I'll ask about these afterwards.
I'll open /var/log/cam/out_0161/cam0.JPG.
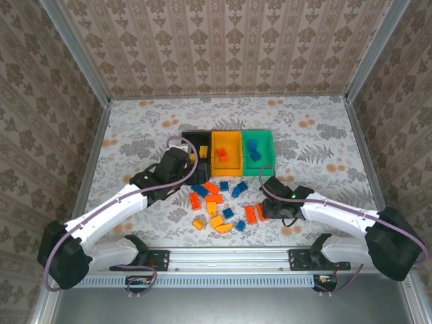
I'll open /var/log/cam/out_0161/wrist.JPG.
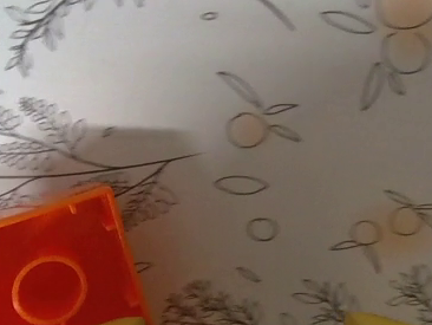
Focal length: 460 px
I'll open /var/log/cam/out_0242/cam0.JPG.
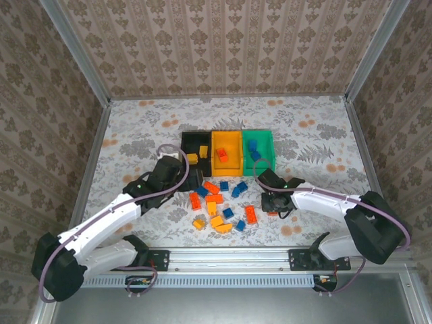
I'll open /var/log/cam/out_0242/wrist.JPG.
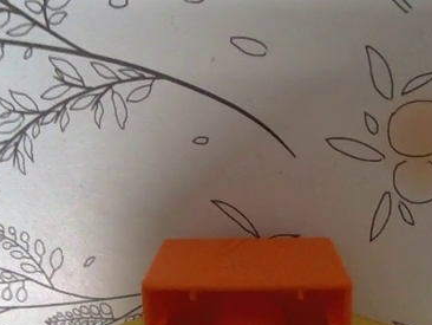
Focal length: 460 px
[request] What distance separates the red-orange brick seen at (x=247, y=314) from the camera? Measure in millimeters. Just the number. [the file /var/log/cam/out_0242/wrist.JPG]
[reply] 72
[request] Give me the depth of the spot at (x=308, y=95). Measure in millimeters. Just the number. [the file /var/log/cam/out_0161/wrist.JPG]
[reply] 98
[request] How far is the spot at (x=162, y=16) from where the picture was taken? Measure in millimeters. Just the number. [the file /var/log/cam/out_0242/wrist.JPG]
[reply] 84
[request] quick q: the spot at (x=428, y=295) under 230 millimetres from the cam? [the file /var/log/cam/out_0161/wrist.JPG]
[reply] Yes.
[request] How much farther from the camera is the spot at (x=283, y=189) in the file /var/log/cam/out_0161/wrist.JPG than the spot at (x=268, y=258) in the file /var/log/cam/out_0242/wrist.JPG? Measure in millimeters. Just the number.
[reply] 21
